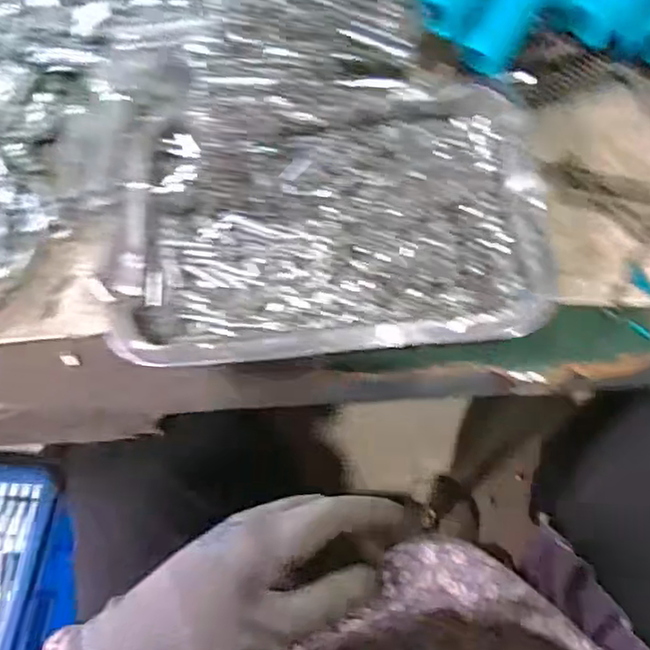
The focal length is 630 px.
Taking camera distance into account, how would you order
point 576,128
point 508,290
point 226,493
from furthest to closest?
point 226,493, point 576,128, point 508,290

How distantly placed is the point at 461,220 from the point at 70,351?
0.823ft

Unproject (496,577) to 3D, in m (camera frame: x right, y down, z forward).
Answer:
(0.131, 0.189, 0.445)

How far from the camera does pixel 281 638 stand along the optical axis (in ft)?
0.975

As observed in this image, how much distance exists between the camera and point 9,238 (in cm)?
43.5

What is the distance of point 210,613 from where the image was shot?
29.5 centimetres

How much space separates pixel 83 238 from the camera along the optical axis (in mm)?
433

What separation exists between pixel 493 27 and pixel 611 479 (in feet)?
1.106

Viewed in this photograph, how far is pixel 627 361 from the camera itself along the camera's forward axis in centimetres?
34.9

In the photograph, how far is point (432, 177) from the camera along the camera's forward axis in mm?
407

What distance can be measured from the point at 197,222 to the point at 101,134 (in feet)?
0.314

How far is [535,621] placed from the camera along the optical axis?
388 millimetres

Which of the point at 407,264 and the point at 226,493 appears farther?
the point at 226,493

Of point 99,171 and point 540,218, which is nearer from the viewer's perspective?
point 540,218

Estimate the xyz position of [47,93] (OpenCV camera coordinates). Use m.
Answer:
(-0.189, -0.161, 0.489)

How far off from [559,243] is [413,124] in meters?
0.125

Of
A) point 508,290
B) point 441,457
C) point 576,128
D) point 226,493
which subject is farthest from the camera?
point 441,457

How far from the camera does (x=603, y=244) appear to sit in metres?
0.374

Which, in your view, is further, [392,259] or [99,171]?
[99,171]

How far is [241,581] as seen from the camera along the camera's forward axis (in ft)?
0.982

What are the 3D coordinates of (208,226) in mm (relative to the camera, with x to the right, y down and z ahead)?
(-67, -60, 410)

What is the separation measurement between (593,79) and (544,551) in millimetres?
336

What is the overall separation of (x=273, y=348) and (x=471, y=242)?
5.36 inches
